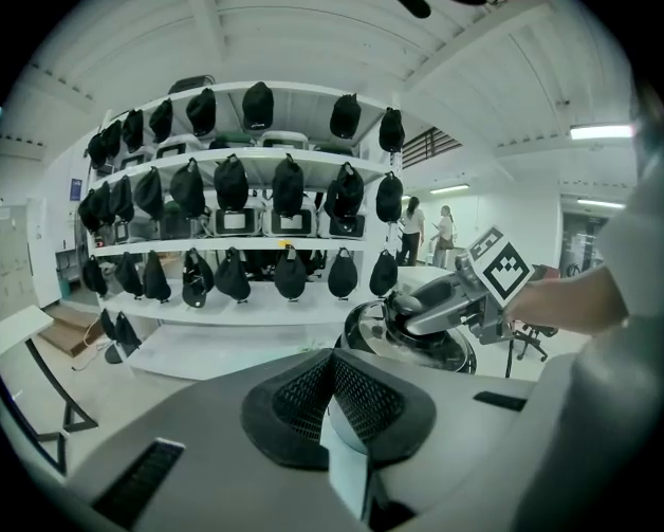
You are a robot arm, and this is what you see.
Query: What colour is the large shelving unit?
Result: The large shelving unit is white.
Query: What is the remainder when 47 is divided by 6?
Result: The remainder is 5.
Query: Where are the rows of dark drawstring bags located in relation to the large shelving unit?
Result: Hanging from its shelves
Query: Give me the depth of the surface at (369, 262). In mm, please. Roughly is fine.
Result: 1228
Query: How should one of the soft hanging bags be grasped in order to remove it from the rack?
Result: Gently, by its gathered top
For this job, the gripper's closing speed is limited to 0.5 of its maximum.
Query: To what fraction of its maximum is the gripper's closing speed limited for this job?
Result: 0.5 of its maximum
